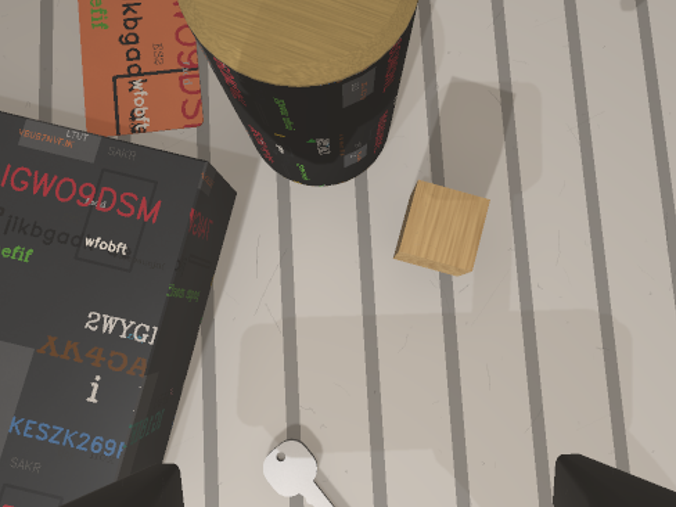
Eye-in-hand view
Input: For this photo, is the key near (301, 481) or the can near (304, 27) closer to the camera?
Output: can
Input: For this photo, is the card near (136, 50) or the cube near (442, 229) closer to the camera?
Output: cube
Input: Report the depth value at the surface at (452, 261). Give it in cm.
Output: 22
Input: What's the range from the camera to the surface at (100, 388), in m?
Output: 0.20
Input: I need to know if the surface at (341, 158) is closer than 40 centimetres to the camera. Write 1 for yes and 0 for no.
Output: 1
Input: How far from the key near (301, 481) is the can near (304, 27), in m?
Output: 0.19
